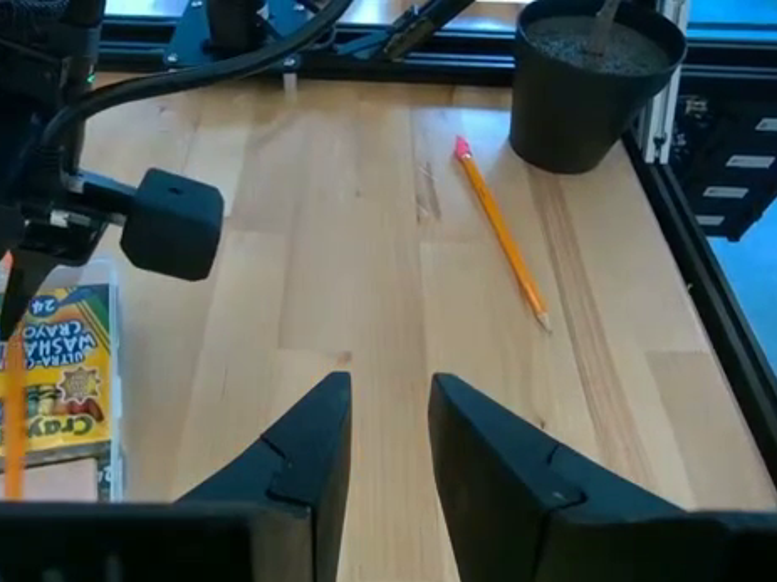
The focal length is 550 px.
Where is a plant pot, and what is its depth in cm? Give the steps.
Pixel: (578, 106)
Edges: (515, 83), (659, 91)
Span in pixels = √((659 − 515)² + (91 − 83)²) = 144 px
True span ≈ 10.0 cm
Depth = focal length × true span / span in pixels = 550 × 10.0 / 144 = 38.2 cm
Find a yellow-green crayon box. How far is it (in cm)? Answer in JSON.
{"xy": [71, 378], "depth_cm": 28.0}
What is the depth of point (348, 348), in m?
0.34
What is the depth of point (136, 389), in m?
0.32
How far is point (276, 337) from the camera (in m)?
0.35
